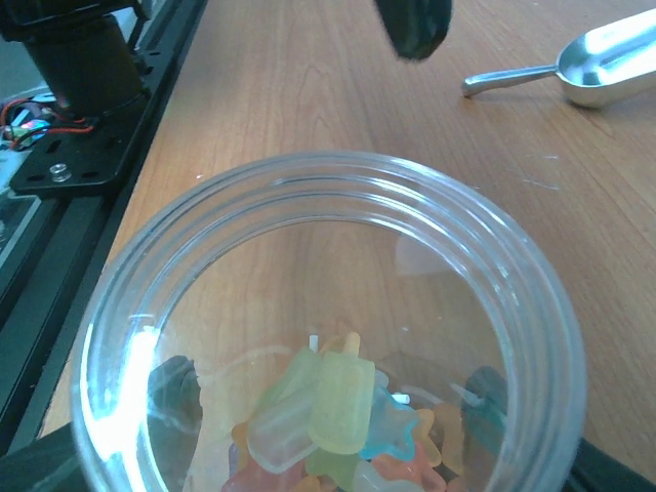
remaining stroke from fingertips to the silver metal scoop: 0.25 m
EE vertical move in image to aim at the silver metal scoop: up
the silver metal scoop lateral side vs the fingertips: right
